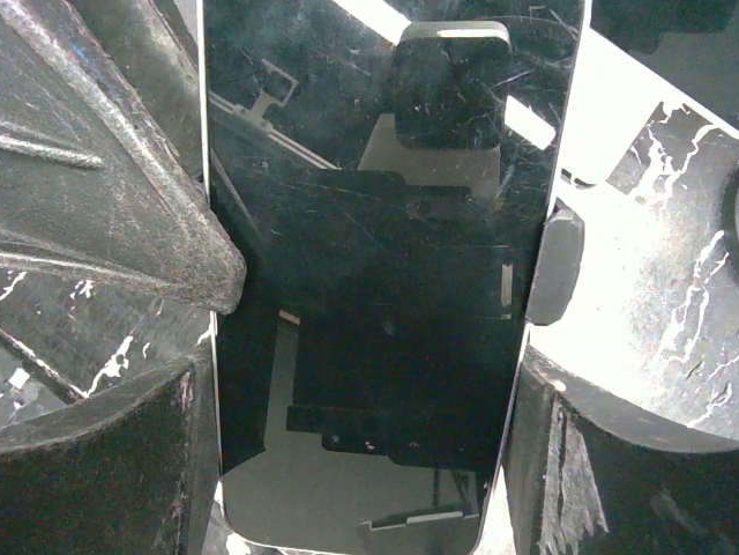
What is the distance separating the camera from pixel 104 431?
7.6cm

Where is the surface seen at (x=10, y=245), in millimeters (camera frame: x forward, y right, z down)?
(97, -68, -6)

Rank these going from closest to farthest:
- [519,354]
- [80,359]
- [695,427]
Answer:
1. [519,354]
2. [695,427]
3. [80,359]

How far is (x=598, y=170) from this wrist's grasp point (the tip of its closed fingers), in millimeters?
211

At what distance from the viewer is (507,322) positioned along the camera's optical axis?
0.351ft

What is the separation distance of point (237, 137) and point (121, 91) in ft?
0.069

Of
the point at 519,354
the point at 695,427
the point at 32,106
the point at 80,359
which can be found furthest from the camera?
the point at 80,359

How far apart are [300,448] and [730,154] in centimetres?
31.2

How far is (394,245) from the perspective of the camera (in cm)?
10.5

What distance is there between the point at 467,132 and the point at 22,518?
0.294 feet

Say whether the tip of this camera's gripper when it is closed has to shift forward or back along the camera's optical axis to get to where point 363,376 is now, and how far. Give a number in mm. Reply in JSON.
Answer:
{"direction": "back", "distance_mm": 34}

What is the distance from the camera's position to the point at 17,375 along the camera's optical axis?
12.20 inches

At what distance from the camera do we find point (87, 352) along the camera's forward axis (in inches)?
12.05

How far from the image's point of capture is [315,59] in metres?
0.095

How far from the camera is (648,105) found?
288 mm

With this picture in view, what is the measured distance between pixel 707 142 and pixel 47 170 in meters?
0.336

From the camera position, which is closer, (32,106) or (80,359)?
(32,106)

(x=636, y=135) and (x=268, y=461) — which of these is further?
(x=636, y=135)

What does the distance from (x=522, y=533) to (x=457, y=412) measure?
0.030 m

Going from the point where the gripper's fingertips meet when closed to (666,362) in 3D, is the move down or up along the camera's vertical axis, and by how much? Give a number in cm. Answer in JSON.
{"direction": "down", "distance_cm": 3.1}

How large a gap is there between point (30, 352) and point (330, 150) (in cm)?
29.5

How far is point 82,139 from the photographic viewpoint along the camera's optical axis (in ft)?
0.296

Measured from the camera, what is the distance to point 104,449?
0.244 ft

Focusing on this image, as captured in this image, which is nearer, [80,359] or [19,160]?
[19,160]

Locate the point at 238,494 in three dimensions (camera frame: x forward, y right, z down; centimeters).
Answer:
(12.8, -3.3, 5.5)

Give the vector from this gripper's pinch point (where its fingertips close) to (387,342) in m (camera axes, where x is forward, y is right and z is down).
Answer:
(-0.037, 0.005, -0.005)

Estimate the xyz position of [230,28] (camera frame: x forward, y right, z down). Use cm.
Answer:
(9.4, -2.6, -4.6)
